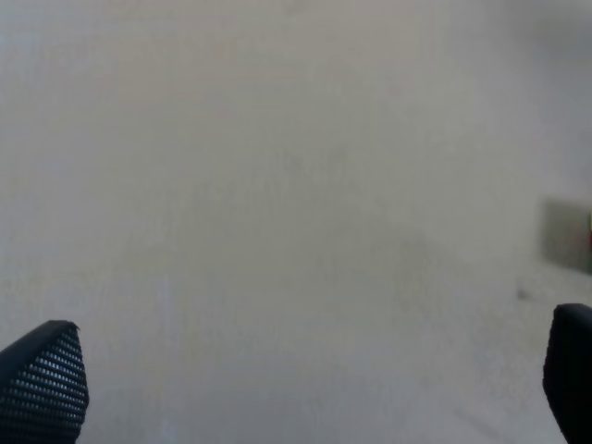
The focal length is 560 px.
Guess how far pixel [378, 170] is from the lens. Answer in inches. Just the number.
17.9
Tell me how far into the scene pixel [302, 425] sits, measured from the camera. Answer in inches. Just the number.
13.7
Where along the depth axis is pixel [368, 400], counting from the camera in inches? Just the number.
14.0
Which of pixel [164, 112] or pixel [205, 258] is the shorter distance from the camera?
pixel [205, 258]
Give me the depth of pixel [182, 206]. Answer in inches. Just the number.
17.1
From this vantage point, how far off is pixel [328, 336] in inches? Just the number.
14.9
